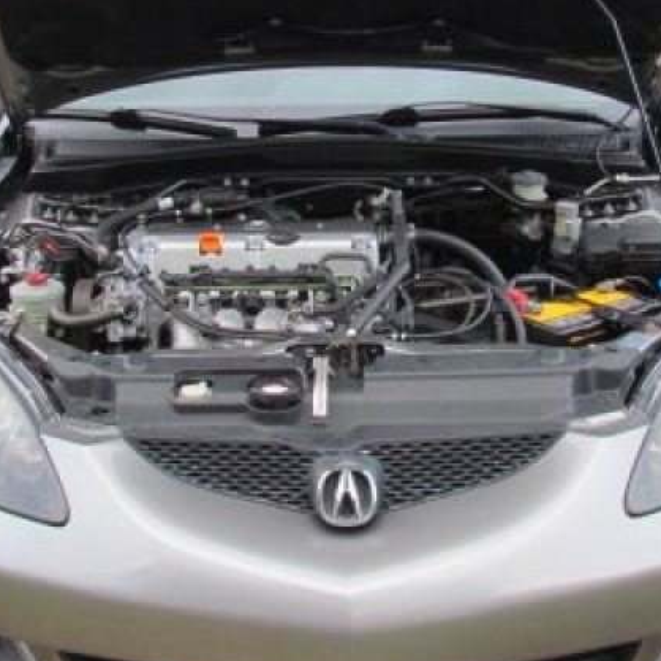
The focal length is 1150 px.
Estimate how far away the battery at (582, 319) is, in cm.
230.1
